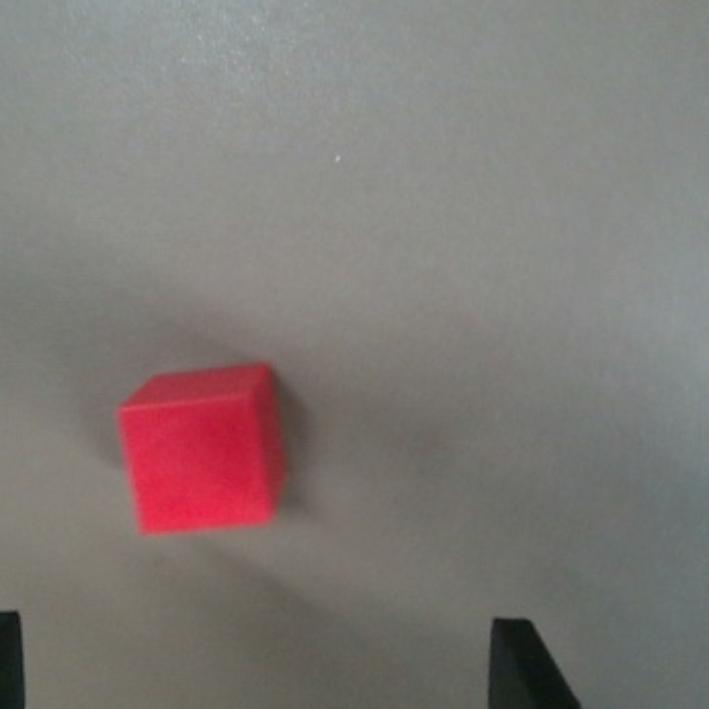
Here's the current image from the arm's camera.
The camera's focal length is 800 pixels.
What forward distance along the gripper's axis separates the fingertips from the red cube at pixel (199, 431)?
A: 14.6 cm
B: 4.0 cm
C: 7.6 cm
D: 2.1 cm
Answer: D
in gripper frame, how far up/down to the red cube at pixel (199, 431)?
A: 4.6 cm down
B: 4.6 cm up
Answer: B
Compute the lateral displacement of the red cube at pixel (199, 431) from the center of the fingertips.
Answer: 1.4 cm left.
